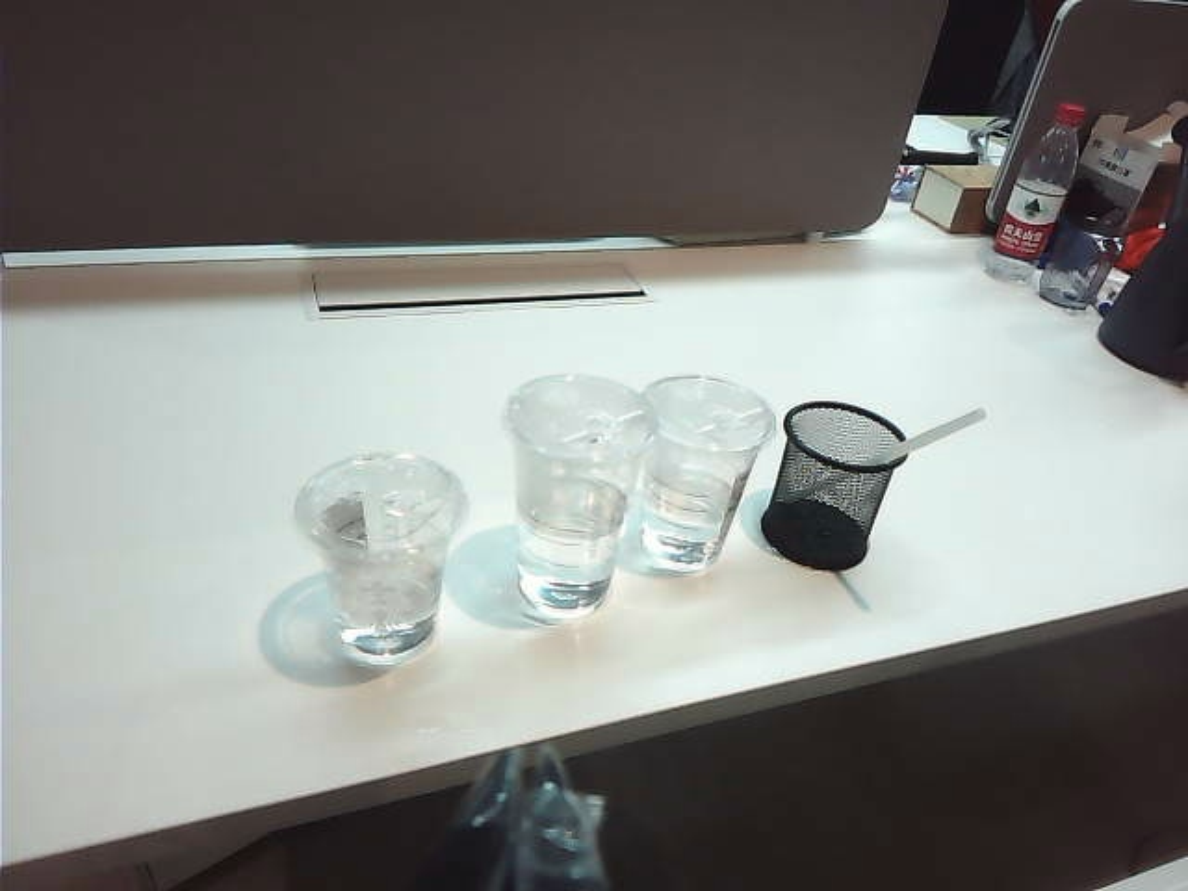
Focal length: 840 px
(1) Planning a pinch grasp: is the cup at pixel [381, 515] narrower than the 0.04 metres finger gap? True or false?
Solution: False
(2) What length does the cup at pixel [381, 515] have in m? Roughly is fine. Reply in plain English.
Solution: A ruler laid along the cup at pixel [381, 515] would read about 0.12 metres.
